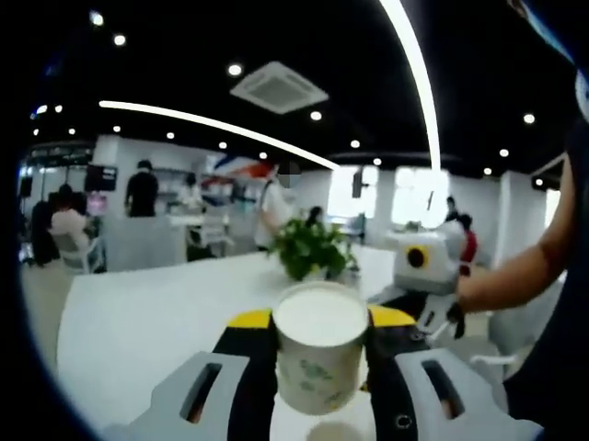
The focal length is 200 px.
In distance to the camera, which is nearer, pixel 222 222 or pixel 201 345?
pixel 201 345

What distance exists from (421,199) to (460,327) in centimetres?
536.8

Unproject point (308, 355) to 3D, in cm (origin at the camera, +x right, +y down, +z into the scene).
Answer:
(-0.3, 6.0, 7.7)

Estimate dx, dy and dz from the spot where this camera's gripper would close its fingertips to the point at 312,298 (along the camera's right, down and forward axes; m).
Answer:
(0.001, -0.008, -0.014)

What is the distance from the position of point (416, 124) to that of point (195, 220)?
4182mm

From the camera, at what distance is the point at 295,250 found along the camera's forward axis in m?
0.771

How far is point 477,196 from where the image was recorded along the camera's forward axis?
3693 millimetres

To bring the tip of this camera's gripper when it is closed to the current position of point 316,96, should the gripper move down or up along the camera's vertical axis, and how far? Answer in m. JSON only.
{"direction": "up", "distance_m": 1.681}

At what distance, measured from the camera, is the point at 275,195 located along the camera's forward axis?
1634 millimetres

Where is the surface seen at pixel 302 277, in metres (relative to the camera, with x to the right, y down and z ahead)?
(-0.053, 0.222, 0.819)

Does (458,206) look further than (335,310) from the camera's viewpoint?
Yes

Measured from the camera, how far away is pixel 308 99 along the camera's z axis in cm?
216.7

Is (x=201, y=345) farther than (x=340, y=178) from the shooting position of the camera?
No

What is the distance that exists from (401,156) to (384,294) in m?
5.313

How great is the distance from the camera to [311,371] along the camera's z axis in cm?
8.0

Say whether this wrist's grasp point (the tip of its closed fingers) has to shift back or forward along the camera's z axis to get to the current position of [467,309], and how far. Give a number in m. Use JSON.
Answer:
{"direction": "forward", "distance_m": 0.071}

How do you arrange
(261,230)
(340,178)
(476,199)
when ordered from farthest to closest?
1. (340,178)
2. (476,199)
3. (261,230)

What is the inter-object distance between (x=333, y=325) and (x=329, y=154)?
5801mm

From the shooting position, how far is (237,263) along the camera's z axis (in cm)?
110.9

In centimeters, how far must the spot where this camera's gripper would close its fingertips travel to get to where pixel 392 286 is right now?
14.5

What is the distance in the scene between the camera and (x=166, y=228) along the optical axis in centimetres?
87.4

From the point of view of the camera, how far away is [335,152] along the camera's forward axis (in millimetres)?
5361

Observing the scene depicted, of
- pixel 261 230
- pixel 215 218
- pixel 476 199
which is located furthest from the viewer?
pixel 476 199

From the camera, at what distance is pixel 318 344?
76 mm

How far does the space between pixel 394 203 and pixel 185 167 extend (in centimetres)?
574.7

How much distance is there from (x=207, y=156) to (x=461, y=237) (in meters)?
5.726

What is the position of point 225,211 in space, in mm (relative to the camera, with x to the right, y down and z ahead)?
(-1391, -223, 2815)
